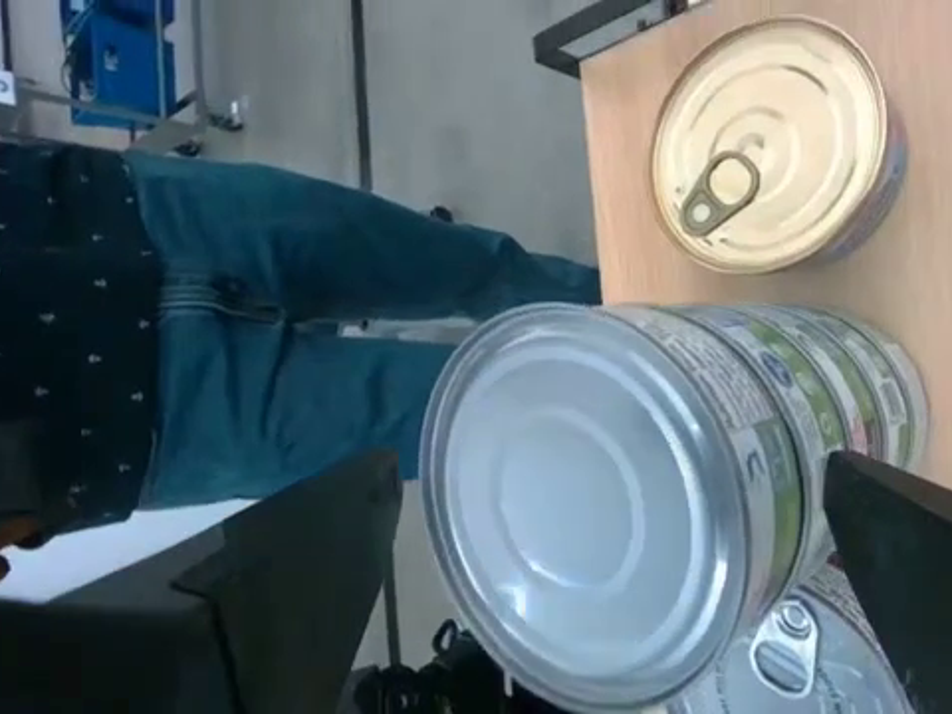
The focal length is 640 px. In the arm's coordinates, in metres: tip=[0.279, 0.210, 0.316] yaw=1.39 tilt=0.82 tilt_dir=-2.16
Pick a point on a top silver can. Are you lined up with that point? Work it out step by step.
Top silver can: at (588, 536)
Spot straight below the gripper: (647, 463)
Offset right in the image ≈ -0.014 m
Offset up in the image ≈ -0.017 m
Image right, in the arm's axes = (cos(yaw), sin(yaw)) = (cos(1.39), sin(1.39)) = (0.180, 0.984)
Image up, in the arm's axes = (-sin(yaw), cos(yaw)) = (-0.984, 0.180)
Move = offset right × image right + offset up × image up = -0.014 × (0.180, 0.984) + (-0.017) × (-0.984, 0.180) = (0.014, -0.017) m
Goal = tip + move = (0.279, 0.210) + (0.014, -0.017) = (0.293, 0.193) m
Length of the move = √(0.014² + (-0.017)²) = 0.022 m
Lined up (within 0.02 m)? 0.022 ≥ 0.02, so no
